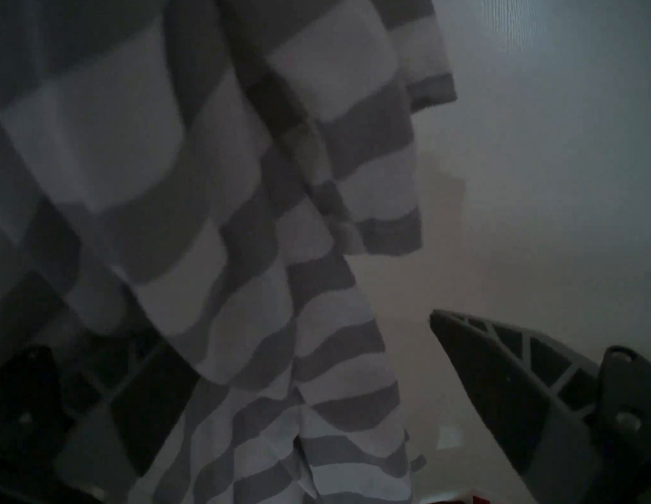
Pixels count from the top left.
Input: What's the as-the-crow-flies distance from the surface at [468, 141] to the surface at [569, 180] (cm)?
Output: 12.9 centimetres
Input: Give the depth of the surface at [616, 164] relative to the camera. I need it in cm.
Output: 29.1 centimetres
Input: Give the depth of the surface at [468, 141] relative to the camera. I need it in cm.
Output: 36.3 centimetres
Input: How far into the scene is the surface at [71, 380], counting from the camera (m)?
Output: 0.059 metres
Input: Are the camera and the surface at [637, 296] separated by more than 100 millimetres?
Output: Yes
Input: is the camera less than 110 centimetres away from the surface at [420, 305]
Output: Yes
